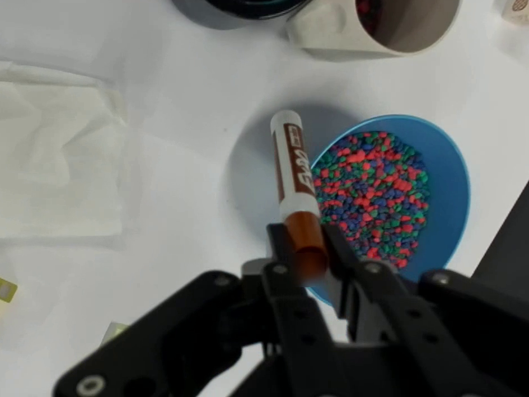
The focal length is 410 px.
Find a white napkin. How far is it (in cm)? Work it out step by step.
Pixel: (34, 118)
Edge pixels: (32, 66), (37, 236)
Apparent span = sqrt((37 - 32)^2 + (236 - 66)^2) = 170 px
True span ≈ 13.2 cm
Distance from the camera = focal length * true span / apparent span = 410 * 13.2 / 170 = 31.8 cm
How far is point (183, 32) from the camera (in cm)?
32.7
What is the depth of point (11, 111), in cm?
30.3
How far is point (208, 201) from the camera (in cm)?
37.3
